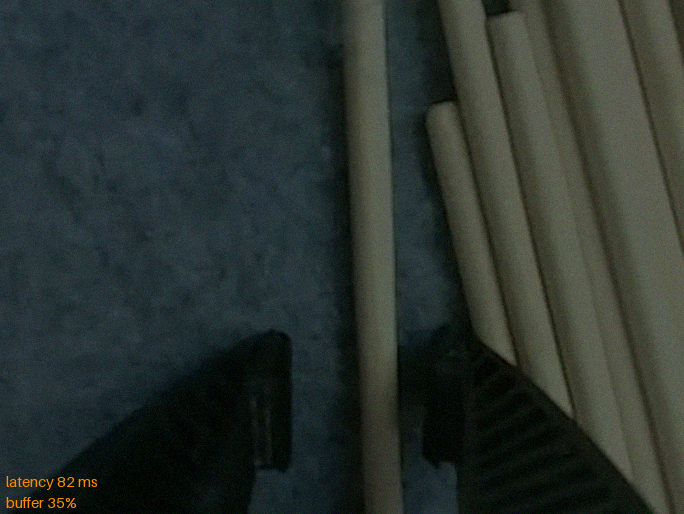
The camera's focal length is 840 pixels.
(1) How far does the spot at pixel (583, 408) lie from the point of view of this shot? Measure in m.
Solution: 0.120
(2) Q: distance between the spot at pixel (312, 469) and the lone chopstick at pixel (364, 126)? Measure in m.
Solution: 0.051
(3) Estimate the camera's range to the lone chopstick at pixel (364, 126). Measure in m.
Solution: 0.113
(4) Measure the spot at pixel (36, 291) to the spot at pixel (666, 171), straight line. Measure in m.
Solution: 0.089
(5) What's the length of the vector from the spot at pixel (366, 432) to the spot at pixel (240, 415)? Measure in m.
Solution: 0.024
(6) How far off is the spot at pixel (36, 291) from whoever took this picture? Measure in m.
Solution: 0.120
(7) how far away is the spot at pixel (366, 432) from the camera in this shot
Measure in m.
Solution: 0.123
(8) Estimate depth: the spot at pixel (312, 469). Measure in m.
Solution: 0.125
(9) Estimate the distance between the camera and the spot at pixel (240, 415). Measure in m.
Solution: 0.105
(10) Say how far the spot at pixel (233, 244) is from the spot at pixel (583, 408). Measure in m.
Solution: 0.054
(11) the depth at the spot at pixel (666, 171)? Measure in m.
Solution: 0.114
